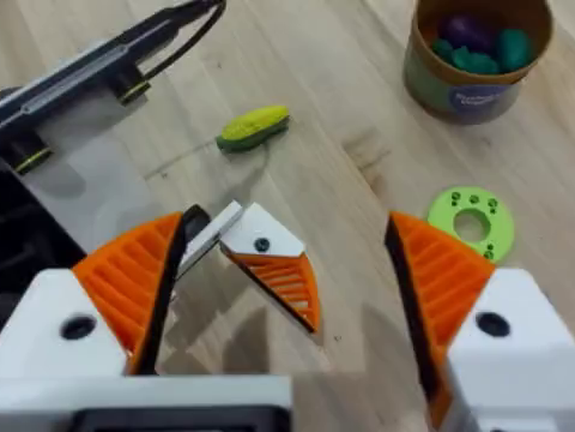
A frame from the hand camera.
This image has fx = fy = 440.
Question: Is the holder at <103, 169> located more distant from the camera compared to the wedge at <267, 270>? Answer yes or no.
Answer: No

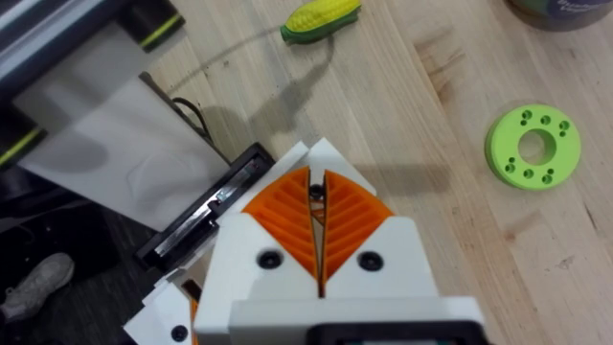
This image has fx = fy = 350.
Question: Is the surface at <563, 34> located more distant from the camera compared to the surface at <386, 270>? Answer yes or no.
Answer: Yes

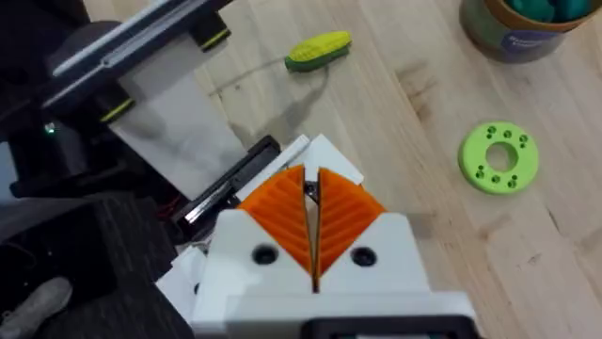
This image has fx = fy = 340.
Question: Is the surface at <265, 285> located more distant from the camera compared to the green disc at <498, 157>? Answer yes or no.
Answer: No

